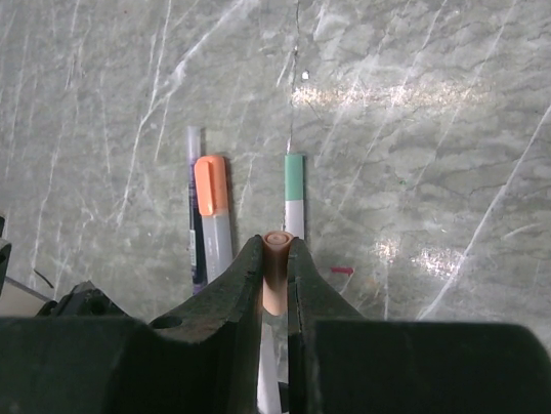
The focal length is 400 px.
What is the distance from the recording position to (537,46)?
189 millimetres

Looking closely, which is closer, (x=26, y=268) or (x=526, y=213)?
(x=526, y=213)

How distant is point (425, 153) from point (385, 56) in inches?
2.43

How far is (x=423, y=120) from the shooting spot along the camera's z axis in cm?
22.4

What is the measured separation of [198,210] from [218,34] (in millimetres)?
137

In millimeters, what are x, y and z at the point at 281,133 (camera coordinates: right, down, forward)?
(4, -51, 281)

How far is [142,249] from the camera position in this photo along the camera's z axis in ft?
1.265

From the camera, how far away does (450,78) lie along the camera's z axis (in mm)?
213

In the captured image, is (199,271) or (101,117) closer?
(199,271)

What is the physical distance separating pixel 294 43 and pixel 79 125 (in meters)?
0.272

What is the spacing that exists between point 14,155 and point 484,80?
542 millimetres

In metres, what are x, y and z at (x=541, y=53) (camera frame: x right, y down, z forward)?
(0.129, -0.075, 0.188)

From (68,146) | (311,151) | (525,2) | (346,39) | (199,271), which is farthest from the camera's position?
(68,146)

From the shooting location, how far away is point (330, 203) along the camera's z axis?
26.4 centimetres

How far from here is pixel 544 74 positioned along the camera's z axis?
188 millimetres

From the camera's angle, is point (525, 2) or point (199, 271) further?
point (199, 271)

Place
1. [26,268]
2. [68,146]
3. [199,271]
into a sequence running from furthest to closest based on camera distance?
[26,268] > [68,146] > [199,271]

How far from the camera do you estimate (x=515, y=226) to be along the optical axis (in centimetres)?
20.3

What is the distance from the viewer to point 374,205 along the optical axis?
24.6 centimetres

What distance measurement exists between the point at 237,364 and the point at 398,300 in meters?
0.202

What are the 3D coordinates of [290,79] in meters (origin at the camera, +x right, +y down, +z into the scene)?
(0.010, -0.087, 0.271)

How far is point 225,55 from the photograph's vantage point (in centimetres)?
30.2

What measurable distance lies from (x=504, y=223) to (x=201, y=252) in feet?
0.730
